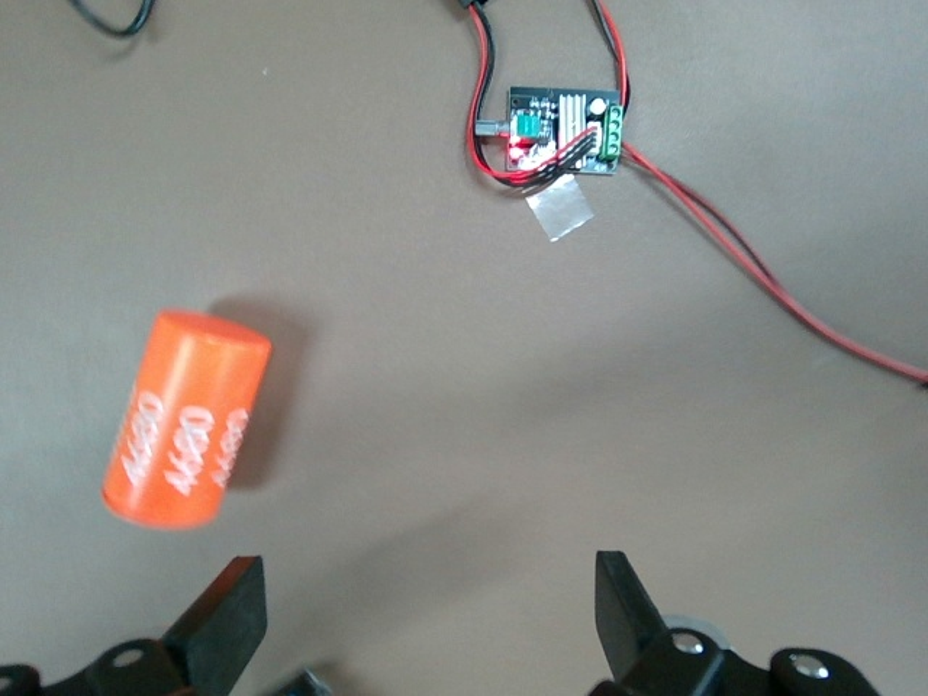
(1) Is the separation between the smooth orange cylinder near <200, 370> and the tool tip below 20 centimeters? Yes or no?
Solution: Yes
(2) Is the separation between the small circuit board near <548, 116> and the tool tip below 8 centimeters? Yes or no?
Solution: No
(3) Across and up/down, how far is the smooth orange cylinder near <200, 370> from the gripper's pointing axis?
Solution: Left by 9.4 centimeters / up by 5.1 centimeters
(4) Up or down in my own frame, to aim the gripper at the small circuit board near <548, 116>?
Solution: Up
